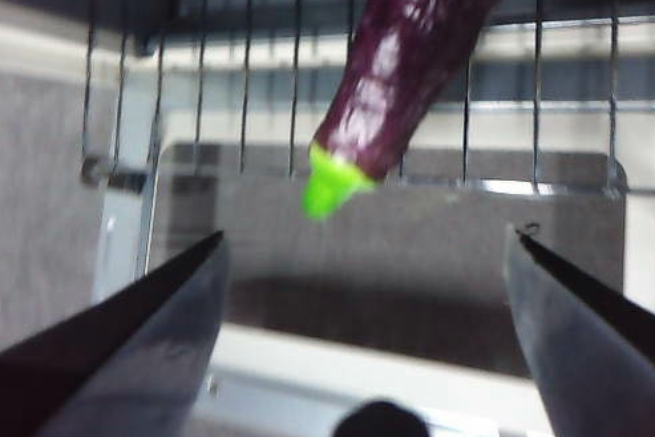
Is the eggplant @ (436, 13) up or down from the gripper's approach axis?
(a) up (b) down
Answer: a
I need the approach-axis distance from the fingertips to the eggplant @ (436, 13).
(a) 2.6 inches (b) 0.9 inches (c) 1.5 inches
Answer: a
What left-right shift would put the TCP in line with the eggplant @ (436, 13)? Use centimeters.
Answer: 1.7 centimeters to the right
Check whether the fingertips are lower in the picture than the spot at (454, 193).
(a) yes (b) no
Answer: a
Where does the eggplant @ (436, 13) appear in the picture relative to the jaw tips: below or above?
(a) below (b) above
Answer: b
